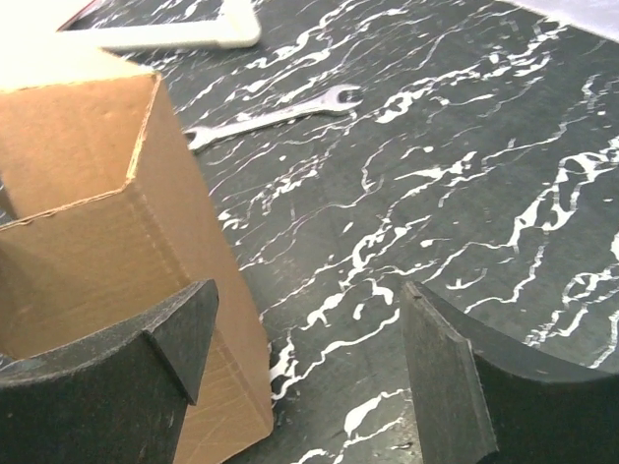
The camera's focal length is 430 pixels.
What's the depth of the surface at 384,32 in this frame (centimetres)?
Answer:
45.5
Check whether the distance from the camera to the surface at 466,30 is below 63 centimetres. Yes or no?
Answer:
Yes
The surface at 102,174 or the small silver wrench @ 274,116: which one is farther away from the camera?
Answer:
small silver wrench @ 274,116
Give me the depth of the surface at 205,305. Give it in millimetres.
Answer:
137
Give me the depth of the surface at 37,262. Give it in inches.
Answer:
4.9
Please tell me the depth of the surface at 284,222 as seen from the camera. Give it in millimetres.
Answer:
339
